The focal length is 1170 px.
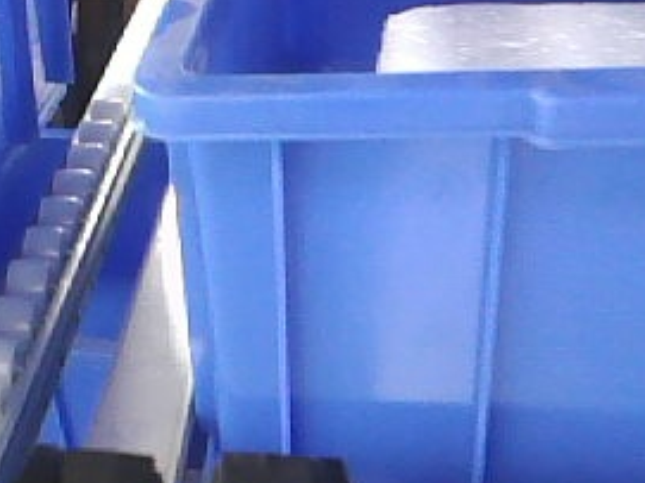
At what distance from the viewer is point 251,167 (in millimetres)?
373

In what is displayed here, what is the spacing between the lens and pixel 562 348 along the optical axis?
410mm

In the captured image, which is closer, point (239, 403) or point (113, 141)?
point (239, 403)

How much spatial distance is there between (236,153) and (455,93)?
69 mm

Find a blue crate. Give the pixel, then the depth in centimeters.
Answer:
(558, 234), 38.8 centimeters

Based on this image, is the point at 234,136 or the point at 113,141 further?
the point at 113,141

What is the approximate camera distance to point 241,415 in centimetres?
42.4

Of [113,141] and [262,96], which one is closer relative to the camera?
[262,96]

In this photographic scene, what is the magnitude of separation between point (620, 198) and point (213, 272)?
129 millimetres

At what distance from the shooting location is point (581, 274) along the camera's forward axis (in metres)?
0.40

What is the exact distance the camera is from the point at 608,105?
0.35m

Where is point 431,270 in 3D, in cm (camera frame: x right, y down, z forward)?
(3.5, 1.0, 39.6)

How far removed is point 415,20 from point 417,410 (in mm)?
312

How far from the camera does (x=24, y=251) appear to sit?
0.62m

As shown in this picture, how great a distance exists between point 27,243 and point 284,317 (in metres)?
0.27

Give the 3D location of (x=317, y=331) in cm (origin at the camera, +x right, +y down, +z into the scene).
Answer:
(-0.2, 3.1, 40.8)

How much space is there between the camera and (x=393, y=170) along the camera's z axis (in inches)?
14.82

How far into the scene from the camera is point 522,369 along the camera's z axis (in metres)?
0.41
